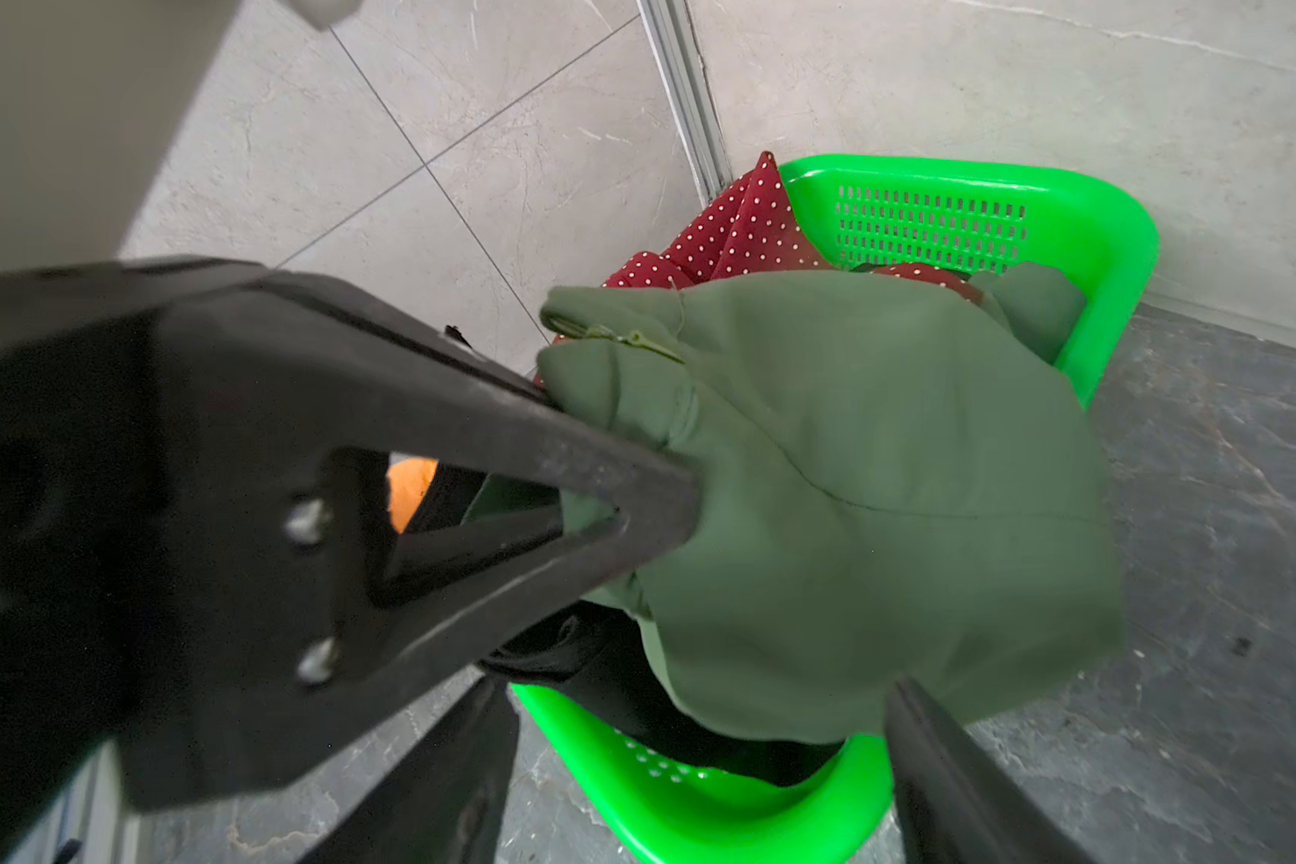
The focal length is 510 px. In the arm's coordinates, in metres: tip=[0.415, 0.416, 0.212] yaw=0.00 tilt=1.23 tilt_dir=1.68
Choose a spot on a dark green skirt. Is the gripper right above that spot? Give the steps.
Dark green skirt: pixel (868, 504)
Going straight down, the gripper lands at: (833, 830)
Error right in the picture: about 0.038 m
Error up in the picture: about 0.047 m
Picture right, in the arm's axes = (cos(yaw), sin(yaw)) = (cos(0.00), sin(0.00)) = (1.000, 0.000)
Picture up, in the arm's axes = (-sin(yaw), cos(yaw)) = (0.000, 1.000)
Move = error right * picture right + error up * picture up = 0.038 * (1.000, 0.000) + 0.047 * (0.000, 1.000) = (0.038, 0.047) m
Target = tip + move = (0.415, 0.416) + (0.038, 0.047) = (0.453, 0.463) m
Distance to move = sqrt(0.038^2 + 0.047^2) = 0.060 m
Lined up (within 0.02 m)? 0.060 >= 0.02, so no
